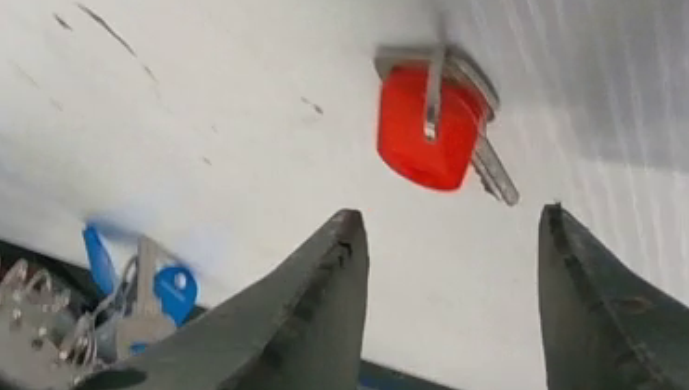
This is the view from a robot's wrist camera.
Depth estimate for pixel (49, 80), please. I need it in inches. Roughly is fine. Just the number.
10
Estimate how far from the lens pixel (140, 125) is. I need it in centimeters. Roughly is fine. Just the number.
25
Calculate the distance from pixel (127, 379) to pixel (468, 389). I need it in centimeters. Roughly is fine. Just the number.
30
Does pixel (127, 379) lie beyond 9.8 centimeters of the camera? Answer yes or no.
no
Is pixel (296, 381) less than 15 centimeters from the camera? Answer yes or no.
yes
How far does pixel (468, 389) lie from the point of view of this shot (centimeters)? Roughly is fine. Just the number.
36
